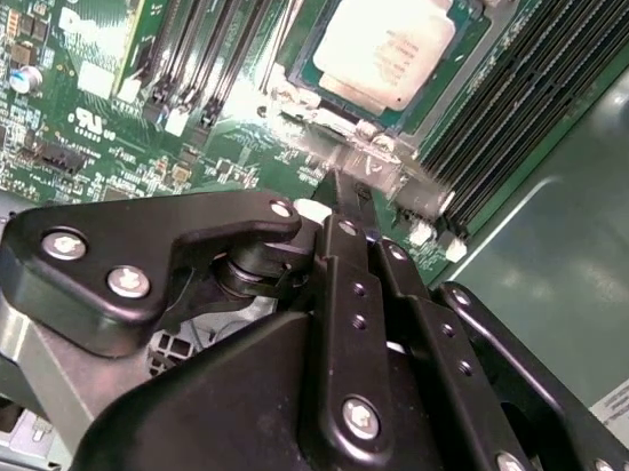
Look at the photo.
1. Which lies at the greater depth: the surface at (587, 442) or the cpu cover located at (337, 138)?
the cpu cover located at (337, 138)
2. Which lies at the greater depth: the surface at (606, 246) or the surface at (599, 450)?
the surface at (606, 246)
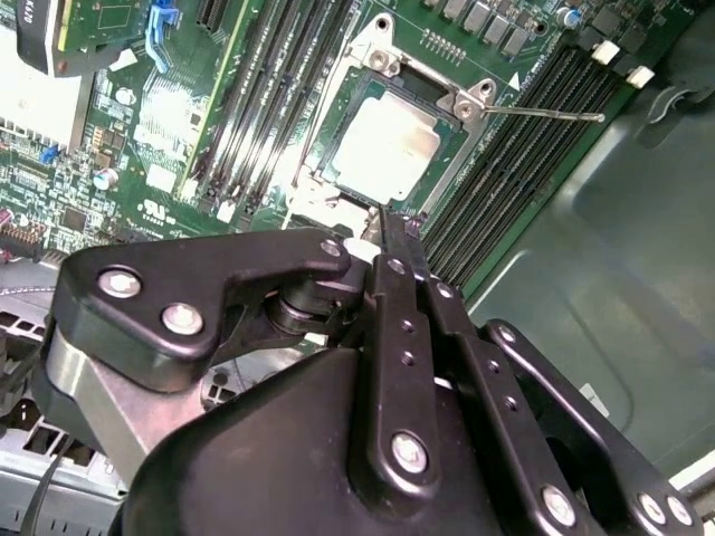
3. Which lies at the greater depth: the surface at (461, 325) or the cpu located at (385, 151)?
the cpu located at (385, 151)
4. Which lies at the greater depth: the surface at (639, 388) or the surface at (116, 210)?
the surface at (116, 210)
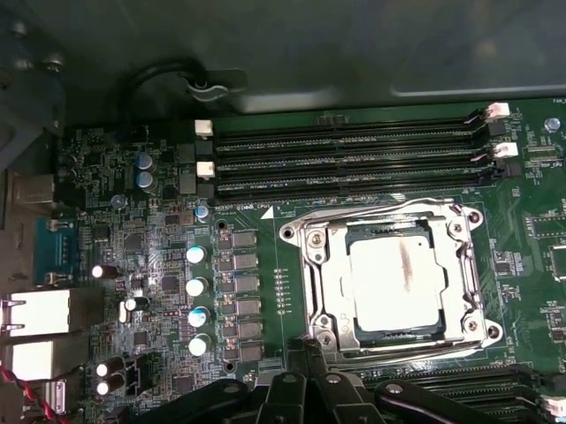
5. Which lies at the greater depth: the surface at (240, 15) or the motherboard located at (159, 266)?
the motherboard located at (159, 266)
